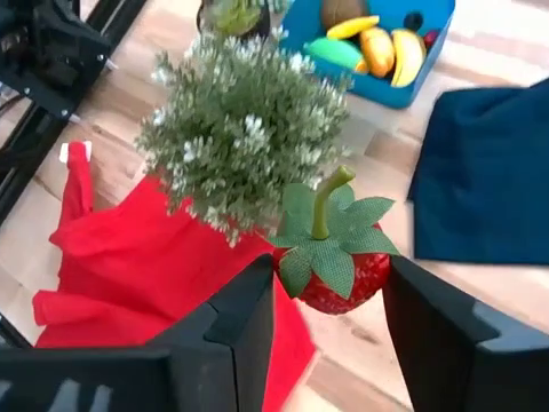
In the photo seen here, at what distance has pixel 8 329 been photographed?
56.8 centimetres

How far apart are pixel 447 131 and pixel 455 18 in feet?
0.56

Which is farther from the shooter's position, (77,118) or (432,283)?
(77,118)

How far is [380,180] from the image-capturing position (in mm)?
435

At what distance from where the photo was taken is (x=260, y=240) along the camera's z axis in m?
0.46

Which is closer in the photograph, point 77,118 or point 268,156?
point 268,156

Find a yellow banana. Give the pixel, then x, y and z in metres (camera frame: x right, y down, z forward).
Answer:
[408, 57], at (0.159, -0.175, 0.427)

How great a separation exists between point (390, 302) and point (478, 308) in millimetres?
27

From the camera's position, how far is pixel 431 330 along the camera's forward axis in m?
0.07

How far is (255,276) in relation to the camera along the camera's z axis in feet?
0.29

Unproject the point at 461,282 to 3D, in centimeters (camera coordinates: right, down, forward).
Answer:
(19.8, 8.0, 37.8)

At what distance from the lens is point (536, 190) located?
14.49 inches

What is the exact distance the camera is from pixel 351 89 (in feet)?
1.50

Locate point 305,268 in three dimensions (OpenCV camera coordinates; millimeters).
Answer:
(8, 16, 93)

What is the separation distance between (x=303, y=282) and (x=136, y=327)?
42.7 centimetres

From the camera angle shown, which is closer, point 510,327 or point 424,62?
point 510,327

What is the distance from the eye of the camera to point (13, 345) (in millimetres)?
557

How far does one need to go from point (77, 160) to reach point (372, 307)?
0.48 meters
